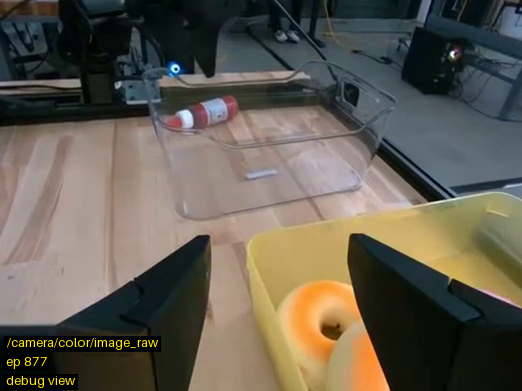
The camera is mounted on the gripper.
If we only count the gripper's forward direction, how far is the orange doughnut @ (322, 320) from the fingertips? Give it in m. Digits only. 0.11
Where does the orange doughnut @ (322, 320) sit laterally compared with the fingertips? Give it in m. 0.04 right
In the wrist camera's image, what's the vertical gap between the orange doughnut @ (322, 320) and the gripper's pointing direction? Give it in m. 0.12 down
